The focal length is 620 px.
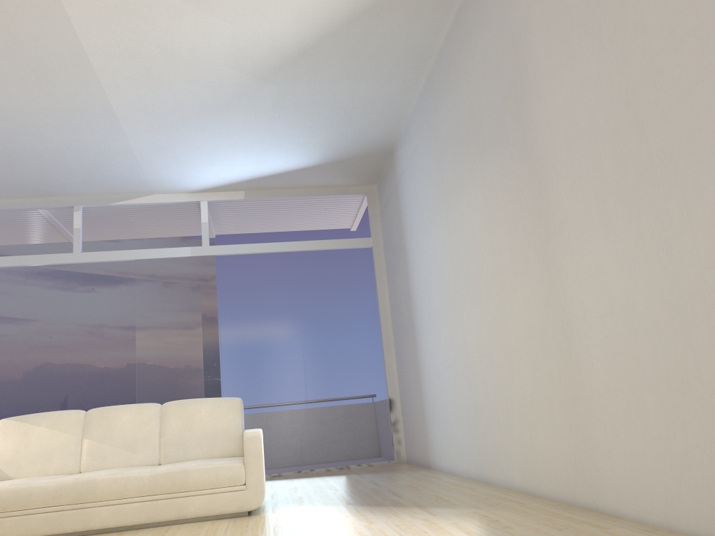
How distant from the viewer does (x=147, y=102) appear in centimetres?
572

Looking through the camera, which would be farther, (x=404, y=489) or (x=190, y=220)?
(x=190, y=220)

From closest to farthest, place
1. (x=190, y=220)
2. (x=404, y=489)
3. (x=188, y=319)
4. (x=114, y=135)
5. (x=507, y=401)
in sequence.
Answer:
(x=507, y=401)
(x=404, y=489)
(x=114, y=135)
(x=188, y=319)
(x=190, y=220)

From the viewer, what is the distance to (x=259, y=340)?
7.65 metres

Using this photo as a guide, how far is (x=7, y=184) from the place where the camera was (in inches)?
282

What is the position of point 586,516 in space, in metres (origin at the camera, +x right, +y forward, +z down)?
(1.14, 3.07, 1.23)

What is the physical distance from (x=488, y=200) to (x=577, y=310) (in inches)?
53.4

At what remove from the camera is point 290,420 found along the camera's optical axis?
747cm

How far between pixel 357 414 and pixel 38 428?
381cm

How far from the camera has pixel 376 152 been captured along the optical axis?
729cm

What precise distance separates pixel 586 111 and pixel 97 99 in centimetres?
437

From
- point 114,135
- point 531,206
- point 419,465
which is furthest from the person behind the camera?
point 419,465

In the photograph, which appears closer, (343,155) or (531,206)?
(531,206)

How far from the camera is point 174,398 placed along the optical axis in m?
7.35

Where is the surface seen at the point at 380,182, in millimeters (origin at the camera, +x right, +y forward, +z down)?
(303, 8027, -1109)

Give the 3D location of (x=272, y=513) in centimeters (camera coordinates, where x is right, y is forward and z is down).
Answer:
(-58, 426, 169)

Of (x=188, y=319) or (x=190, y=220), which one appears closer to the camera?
(x=188, y=319)

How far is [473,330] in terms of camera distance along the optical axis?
485cm

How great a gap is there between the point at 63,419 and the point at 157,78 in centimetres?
292

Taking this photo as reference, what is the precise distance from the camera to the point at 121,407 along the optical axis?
491 centimetres

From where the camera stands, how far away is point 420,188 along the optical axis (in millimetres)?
6140

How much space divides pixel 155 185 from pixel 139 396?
2.55 m

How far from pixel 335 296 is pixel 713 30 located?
19.9 ft
